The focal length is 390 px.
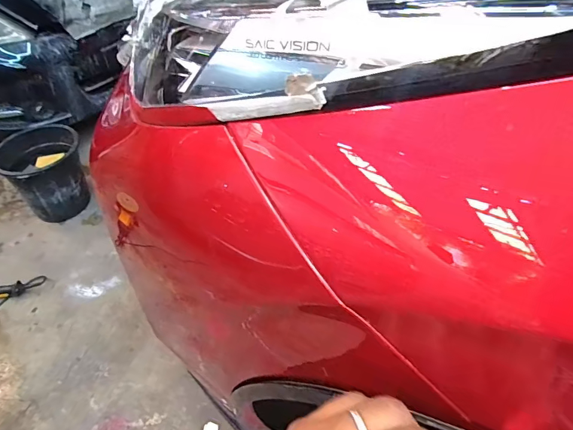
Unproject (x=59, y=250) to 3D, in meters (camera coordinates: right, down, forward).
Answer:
(-0.842, 0.132, 1.337)

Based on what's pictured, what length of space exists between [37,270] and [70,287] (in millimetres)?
199

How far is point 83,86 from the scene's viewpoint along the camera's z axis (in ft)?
5.371

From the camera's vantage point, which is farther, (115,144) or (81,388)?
(81,388)

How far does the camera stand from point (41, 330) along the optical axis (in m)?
1.098

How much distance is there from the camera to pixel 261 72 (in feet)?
0.792

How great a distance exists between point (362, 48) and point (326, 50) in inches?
0.81

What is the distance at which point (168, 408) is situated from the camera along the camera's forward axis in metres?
0.978

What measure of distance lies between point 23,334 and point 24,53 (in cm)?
128.6

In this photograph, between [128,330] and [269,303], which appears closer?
[269,303]

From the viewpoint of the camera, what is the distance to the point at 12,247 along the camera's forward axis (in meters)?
1.354

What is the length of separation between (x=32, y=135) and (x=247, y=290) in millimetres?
1106

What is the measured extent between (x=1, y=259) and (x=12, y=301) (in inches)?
10.58

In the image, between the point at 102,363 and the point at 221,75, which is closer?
the point at 221,75

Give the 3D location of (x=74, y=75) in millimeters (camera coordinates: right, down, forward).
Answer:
(-919, -603, 1573)

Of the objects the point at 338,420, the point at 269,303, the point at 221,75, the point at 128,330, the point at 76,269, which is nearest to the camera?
the point at 338,420

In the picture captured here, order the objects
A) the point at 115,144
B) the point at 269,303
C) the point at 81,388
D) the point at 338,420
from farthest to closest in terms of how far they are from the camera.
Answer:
1. the point at 81,388
2. the point at 269,303
3. the point at 115,144
4. the point at 338,420

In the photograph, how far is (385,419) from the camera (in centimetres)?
21.6

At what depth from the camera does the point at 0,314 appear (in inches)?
43.85

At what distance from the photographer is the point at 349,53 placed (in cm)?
21.4

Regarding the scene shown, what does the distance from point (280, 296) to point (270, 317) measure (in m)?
0.051

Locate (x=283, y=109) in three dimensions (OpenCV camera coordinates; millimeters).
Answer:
(-4, -63, 239)

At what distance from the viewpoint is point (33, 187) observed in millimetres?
1279
